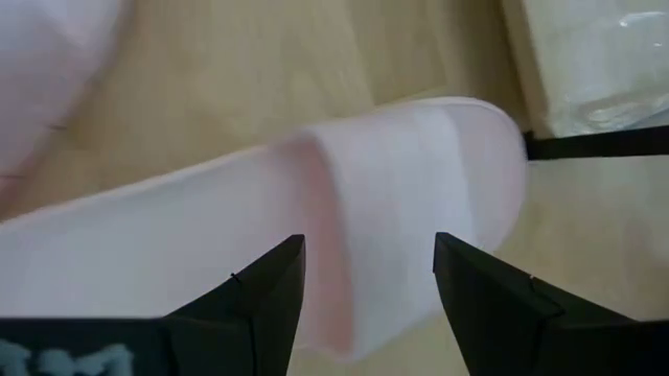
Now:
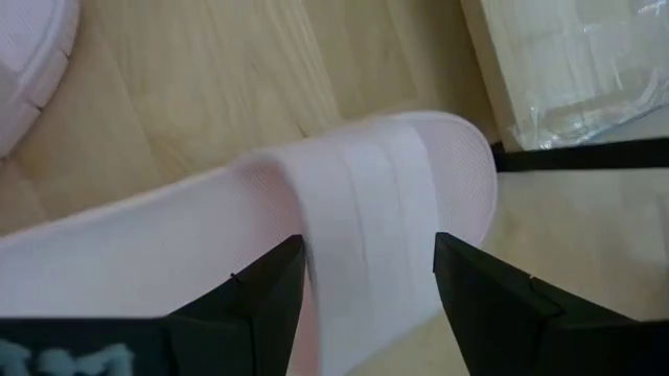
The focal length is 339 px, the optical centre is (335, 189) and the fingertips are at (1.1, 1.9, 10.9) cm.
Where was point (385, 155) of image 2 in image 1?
[419, 140]
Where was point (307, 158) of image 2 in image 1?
[346, 138]
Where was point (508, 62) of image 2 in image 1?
[545, 50]
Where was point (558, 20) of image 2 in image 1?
[596, 13]
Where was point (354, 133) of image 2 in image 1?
[390, 116]
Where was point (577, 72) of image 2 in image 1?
[613, 63]
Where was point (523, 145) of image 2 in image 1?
[555, 132]
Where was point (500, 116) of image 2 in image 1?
[533, 103]
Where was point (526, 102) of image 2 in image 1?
[561, 91]
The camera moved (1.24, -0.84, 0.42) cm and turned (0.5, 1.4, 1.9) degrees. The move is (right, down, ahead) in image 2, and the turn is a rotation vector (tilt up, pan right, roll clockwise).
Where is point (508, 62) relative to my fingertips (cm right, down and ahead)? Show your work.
Same point in image 1: (545, 50)
Lens distortion: small
Without the rotation = (545, 50) rotated by (-0.5, -1.4, -1.9) degrees = (528, 49)
Shift in x = 528 - 508 = 20 px
Pixels from centre = 528 - 335 = 193 px
Depth = (focal length * move right - pixels from centre * move ahead) / shift = (339 * 1.24 - 193 * 0.42) / 20 = (420.36 - 81.06) / 20 = 339.3 / 20 = 17.0 cm
Right of the camera = (x - centre x) * depth / focal length = (508 - 335) * 17.0 / 339 = 8.7 cm
Down from the camera = (y - centre y) * depth / focal length = (62 - 189) * 17.0 / 339 = -6.4 cm
Offset = (right, down, depth) - fingertips = (8.7, -6.4, 17.0) - (1.1, 1.9, 10.9) = (7.6, -8.3, 6.1) cm
Between the fingers? no
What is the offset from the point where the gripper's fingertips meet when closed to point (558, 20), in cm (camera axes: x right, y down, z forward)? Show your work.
Same point in image 1: (596, 13)
Lens distortion: small
Without the rotation = (596, 13) rotated by (-0.5, -1.4, -1.9) degrees = (576, 12)
Shift in x = 576 - 558 = 18 px
Pixels from centre = 576 - 335 = 241 px
Depth = (focal length * move right - pixels from centre * move ahead) / shift = (339 * 1.24 - 241 * 0.42) / 18 = (420.36 - 101.22) / 18 = 319.14 / 18 = 17.7 cm
Right of the camera ≈ 11.8 cm
Down from the camera ≈ -9.0 cm
Offset = (right, down, depth) - fingertips = (11.8, -9.0, 17.7) - (1.1, 1.9, 10.9) = (10.7, -10.9, 6.8) cm
Between the fingers? no
